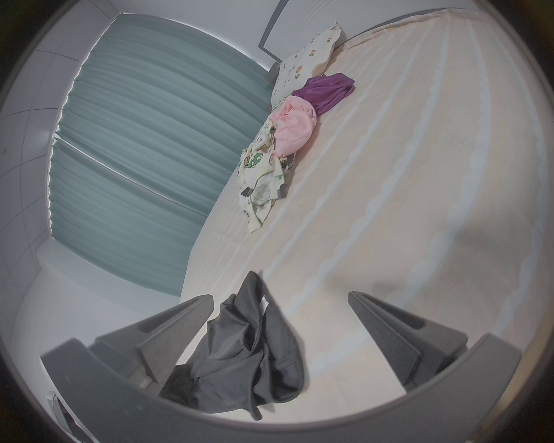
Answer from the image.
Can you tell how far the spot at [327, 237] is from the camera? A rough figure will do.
18 cm
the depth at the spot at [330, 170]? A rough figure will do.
22 cm
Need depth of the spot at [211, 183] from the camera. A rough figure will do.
153 cm
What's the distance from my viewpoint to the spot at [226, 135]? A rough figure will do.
135 cm
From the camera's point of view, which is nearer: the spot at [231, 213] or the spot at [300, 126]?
The spot at [300, 126]
